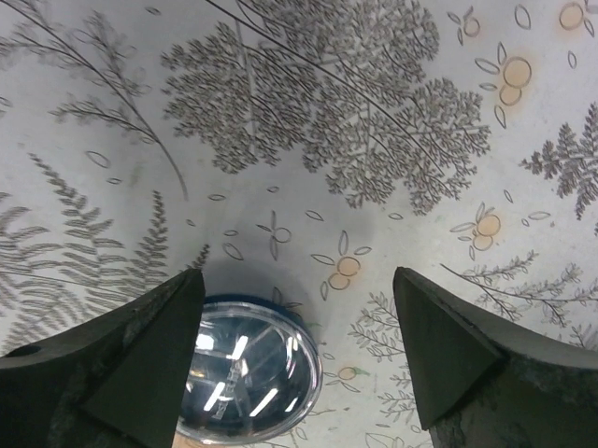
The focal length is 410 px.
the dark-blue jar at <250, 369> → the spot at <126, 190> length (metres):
0.09
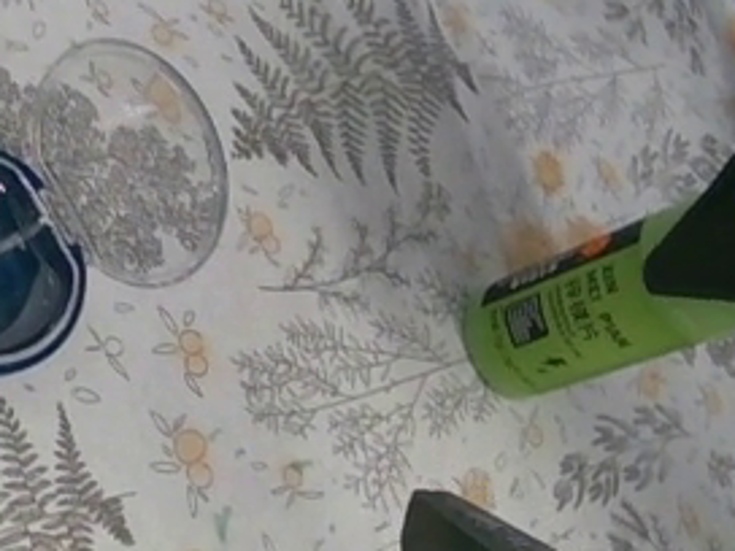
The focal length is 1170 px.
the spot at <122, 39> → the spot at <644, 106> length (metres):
0.32
